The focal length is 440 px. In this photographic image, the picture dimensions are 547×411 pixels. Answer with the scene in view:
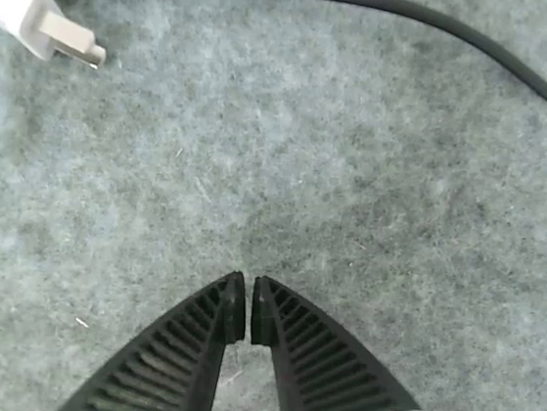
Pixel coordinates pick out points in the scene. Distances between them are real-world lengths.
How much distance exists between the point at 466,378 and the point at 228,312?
9.3 centimetres

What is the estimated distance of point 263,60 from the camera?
14.3 centimetres

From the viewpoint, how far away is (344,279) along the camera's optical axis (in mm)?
148

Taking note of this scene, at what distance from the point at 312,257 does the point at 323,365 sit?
56mm

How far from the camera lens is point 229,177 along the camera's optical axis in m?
0.14

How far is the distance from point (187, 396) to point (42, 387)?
8.3 centimetres

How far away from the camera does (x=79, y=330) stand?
0.14 meters

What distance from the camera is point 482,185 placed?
153 mm

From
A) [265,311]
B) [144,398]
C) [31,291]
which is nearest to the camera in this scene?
[144,398]

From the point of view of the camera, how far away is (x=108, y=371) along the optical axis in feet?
0.28

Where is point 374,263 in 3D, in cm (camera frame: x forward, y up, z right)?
(14.9, -1.9, 3.4)

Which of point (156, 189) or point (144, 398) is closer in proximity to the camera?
point (144, 398)

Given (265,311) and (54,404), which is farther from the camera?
(54,404)

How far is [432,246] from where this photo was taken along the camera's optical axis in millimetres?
151

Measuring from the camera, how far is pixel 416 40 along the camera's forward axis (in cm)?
14.9

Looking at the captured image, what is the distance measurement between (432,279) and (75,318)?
11.7 centimetres

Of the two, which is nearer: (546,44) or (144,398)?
(144,398)

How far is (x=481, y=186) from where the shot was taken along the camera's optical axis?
153 millimetres

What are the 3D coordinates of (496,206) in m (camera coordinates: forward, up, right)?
(0.153, -0.001, 0.076)

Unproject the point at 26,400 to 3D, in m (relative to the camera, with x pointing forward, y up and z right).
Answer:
(0.139, -0.062, -0.078)

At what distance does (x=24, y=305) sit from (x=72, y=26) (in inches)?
3.36

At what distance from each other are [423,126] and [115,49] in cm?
10.2

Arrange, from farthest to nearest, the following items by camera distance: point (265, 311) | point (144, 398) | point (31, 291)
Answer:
point (31, 291) > point (265, 311) > point (144, 398)
